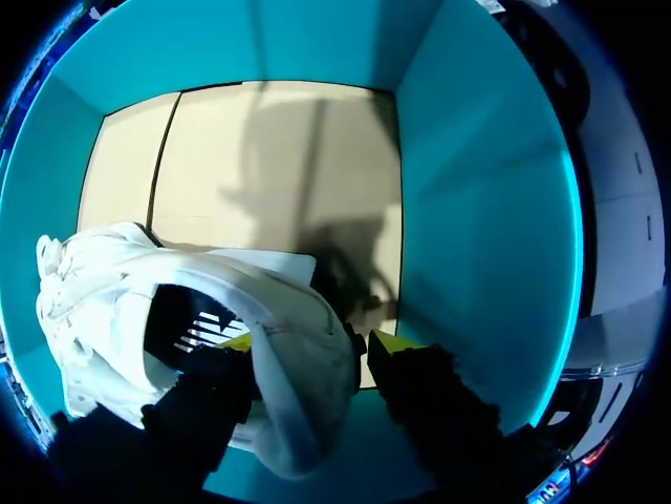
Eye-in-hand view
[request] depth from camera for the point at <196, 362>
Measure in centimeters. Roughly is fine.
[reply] Approximately 6 centimeters.
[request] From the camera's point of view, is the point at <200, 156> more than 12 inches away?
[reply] No
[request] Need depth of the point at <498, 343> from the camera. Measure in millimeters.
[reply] About 65 millimeters.
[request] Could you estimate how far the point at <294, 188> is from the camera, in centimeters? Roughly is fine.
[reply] 16 centimeters from the camera.
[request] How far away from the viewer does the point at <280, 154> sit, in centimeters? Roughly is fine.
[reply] The point at <280, 154> sits about 16 centimeters away.
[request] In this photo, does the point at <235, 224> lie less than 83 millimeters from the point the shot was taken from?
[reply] No
